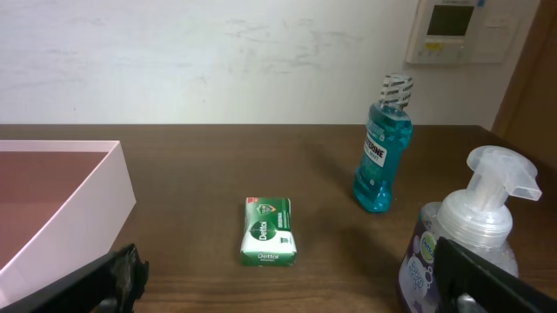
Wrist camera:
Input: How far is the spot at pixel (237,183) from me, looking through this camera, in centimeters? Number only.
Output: 42.9
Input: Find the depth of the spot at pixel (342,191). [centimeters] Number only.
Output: 42.2
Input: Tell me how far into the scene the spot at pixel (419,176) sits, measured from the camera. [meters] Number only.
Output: 0.467
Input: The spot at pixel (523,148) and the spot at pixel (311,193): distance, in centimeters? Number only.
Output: 52.5
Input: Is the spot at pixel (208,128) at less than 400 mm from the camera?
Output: no
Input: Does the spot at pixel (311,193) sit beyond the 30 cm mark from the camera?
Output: yes
